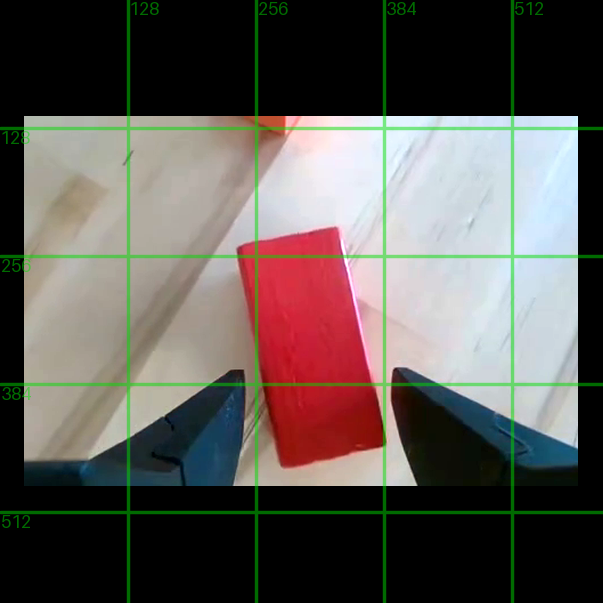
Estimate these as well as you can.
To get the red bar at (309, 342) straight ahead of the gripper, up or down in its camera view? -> Up
